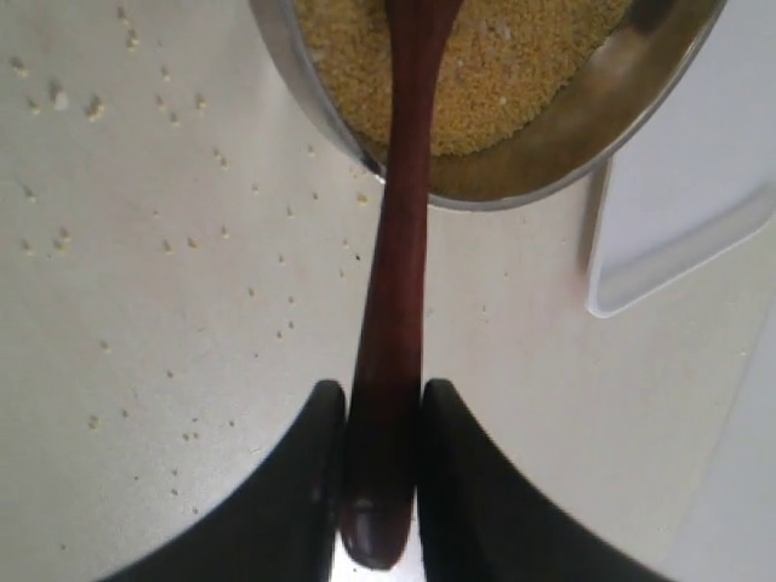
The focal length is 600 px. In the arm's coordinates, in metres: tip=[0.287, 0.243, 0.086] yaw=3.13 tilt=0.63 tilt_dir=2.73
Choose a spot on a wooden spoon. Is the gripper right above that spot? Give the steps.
Wooden spoon: pixel (381, 433)
Spot straight below the gripper: (211, 224)
Error right in the image ≈ -0.007 m (measured in the arm's xy plane; from this camera angle, the point appears right of the landing spot)
Error up in the image ≈ 0.012 m (measured in the arm's xy plane; from this camera angle, the point appears below the landing spot)
Image right, in the arm's axes = (cos(yaw), sin(yaw)) = (cos(3.13), sin(3.13)) = (-1.000, 0.012)
Image up, in the arm's axes = (-sin(yaw), cos(yaw)) = (-0.012, -1.000)
Move = error right × image right + error up × image up = -0.007 × (-1.000, 0.012) + 0.012 × (-0.012, -1.000) = (0.007, -0.012) m
Goal = tip + move = (0.287, 0.243) + (0.007, -0.012) = (0.294, 0.231) m
Length of the move = √(0.007² + (-0.012)²) = 0.014 m
Lined up (within 0.02 m)? 0.014 < 0.02, so yes
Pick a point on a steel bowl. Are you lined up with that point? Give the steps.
Steel bowl: pixel (632, 73)
Spot straight below the gripper: (211, 224)
Error right in the image ≈ 0.109 m
Error up in the image ≈ 0.045 m
Image right, in the arm's axes = (cos(yaw), sin(yaw)) = (cos(3.13), sin(3.13)) = (-1.000, 0.012)
Image up, in the arm's axes = (-sin(yaw), cos(yaw)) = (-0.012, -1.000)
Move = error right × image right + error up × image up = 0.109 × (-1.000, 0.012) + 0.045 × (-0.012, -1.000) = (-0.110, -0.044) m
Goal = tip + move = (0.287, 0.243) + (-0.110, -0.044) = (0.177, 0.199) m
Length of the move = √((-0.110)² + (-0.044)²) = 0.118 m
Lined up (within 0.02 m)? 0.118 ≥ 0.02, so no
